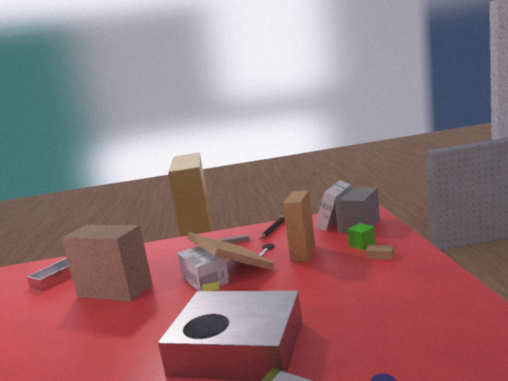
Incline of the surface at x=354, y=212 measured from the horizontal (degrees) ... 90
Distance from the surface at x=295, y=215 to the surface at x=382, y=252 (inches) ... 5.5
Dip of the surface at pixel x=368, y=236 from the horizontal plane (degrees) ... 90
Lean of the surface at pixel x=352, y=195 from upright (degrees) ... 90
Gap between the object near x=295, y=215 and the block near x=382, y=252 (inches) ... 3.4
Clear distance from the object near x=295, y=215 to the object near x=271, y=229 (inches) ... 3.1
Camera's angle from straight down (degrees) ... 75
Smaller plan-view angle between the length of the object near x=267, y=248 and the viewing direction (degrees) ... 25
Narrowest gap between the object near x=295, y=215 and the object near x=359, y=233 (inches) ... 2.1
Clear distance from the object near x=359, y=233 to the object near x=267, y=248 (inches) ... 4.9
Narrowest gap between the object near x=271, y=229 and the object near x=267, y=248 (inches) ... 0.9
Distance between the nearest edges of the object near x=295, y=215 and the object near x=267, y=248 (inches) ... 1.7
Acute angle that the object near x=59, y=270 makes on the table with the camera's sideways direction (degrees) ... 56
